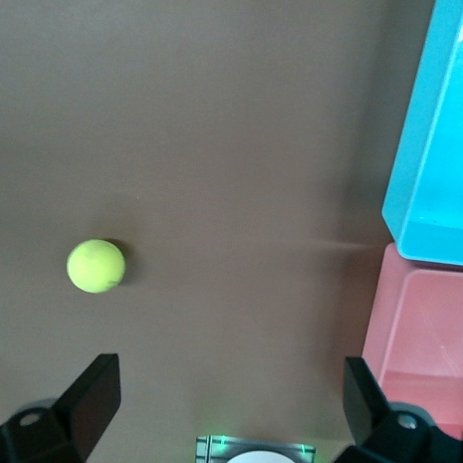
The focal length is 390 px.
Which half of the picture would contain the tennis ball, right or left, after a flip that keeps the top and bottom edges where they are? right
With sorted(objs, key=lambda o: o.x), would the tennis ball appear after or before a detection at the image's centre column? before
